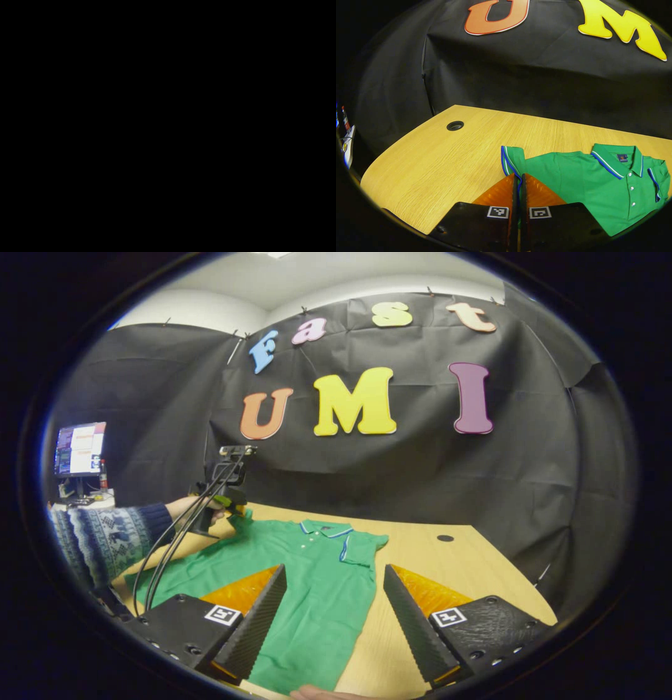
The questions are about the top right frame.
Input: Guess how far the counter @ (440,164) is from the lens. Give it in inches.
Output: 7
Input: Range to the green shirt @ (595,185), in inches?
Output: 4
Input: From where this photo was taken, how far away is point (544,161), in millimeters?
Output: 181
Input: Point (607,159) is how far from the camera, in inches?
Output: 6
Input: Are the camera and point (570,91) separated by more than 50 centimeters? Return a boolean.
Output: False
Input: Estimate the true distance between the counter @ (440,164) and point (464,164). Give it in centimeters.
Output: 5
